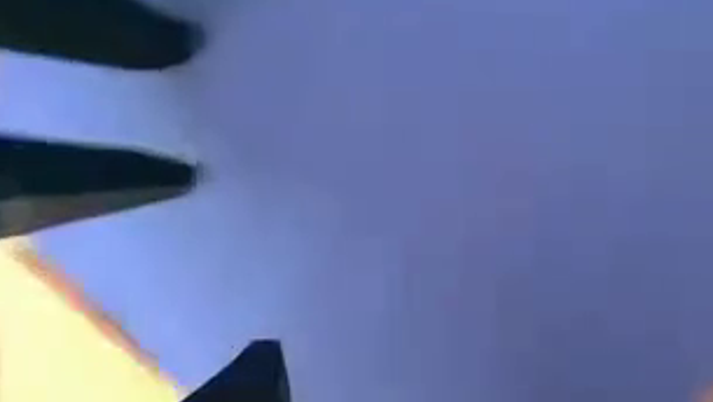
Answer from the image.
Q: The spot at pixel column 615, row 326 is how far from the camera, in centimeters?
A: approximately 11.4 centimeters
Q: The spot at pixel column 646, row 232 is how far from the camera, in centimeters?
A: approximately 10.9 centimeters
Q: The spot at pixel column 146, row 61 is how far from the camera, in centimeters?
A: approximately 17.4 centimeters
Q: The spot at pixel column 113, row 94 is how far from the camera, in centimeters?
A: approximately 20.5 centimeters
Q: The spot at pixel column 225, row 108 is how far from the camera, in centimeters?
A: approximately 17.2 centimeters
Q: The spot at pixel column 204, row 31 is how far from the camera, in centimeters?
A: approximately 17.4 centimeters
